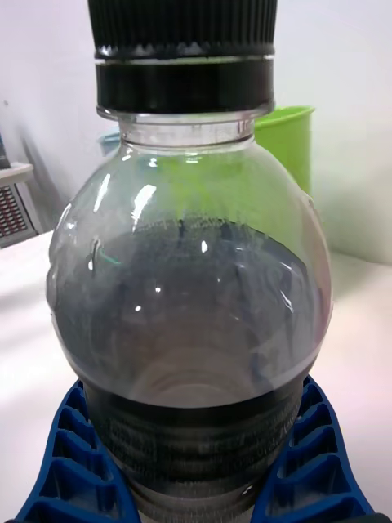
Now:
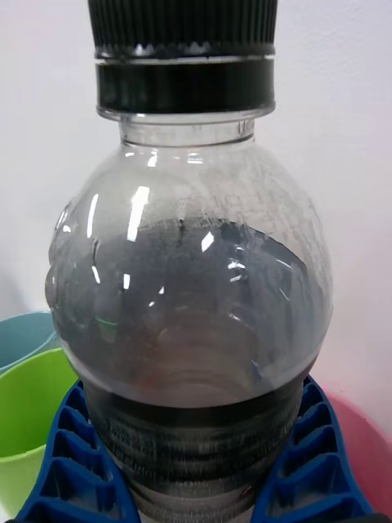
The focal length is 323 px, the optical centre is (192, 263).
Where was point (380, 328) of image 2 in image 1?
out of view
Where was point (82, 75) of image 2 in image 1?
out of view
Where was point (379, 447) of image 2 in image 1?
out of view
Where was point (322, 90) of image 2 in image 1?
out of view
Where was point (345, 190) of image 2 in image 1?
out of view
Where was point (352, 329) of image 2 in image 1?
out of view
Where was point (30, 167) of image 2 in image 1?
out of view
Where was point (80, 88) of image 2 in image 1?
out of view
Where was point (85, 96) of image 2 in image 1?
out of view
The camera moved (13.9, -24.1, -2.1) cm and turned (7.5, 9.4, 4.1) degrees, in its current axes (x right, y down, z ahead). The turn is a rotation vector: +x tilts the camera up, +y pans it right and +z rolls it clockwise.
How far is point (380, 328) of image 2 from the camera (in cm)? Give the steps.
Same point in image 1: out of view, so can't triangulate
Depth by eye ≈ 26.5 cm
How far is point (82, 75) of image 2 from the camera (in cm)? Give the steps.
Same point in image 1: out of view, so can't triangulate
Depth by eye ≈ 39.0 cm
